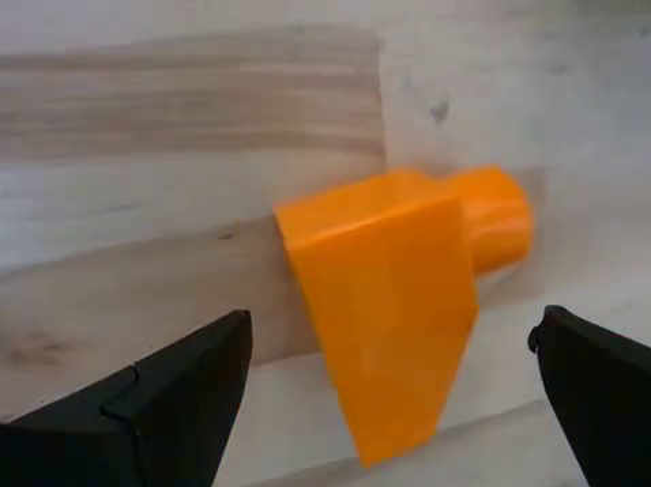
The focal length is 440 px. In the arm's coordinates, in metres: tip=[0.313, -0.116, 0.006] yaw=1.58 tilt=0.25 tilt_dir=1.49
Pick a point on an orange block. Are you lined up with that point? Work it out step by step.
Orange block: at (397, 291)
Going straight down, the gripper lands at: (393, 326)
Error right in the picture ≈ -0.004 m
Error up in the picture ≈ 0.016 m
Picture right, in the arm's axes = (cos(yaw), sin(yaw)) = (cos(1.58), sin(1.58)) = (-0.009, 1.000)
Picture up, in the arm's axes = (-sin(yaw), cos(yaw)) = (-1.000, -0.009)
Move = error right * picture right + error up * picture up = -0.004 * (-0.009, 1.000) + 0.016 * (-1.000, -0.009) = (-0.016, -0.004) m
Target = tip + move = (0.313, -0.116) + (-0.016, -0.004) = (0.297, -0.120) m
Length of the move = sqrt((-0.016)^2 + (-0.004)^2) = 0.016 m
Lined up (within 0.02 m)? 0.016 < 0.02, so yes
